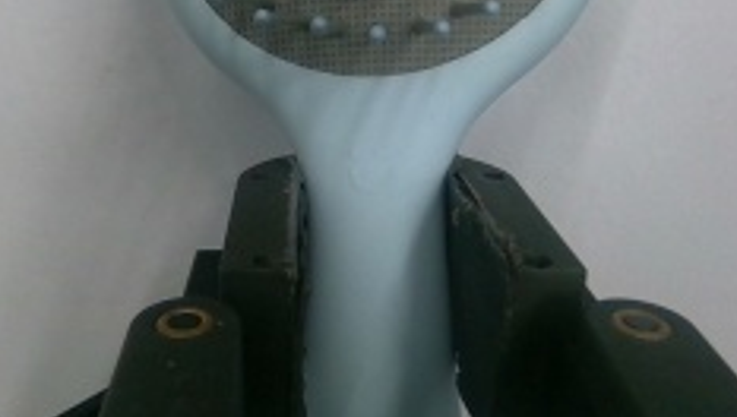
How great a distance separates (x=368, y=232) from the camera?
9.5cm

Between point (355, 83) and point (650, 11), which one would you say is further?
point (650, 11)

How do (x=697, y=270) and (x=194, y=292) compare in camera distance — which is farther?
(x=697, y=270)

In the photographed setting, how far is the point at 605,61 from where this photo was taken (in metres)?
0.137

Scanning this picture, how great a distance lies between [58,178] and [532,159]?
94mm

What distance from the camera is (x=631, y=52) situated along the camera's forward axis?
13.7 cm

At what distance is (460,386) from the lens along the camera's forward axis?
0.305ft

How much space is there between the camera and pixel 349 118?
96 mm

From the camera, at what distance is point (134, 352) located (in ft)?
0.216

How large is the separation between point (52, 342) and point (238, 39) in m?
0.075

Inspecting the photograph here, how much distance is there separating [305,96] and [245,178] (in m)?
0.015

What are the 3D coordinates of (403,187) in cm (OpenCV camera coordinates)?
(0.5, -0.3, 9.6)

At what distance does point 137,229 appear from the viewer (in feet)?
0.435

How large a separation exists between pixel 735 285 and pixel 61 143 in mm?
133

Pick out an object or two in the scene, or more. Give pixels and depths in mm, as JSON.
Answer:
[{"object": "blue hairbrush", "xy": [384, 30], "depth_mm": 94}]

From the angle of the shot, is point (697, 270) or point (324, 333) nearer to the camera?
point (324, 333)

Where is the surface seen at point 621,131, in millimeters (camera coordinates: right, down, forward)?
(48, -15, 136)

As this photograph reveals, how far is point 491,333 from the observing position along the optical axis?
8.1 cm
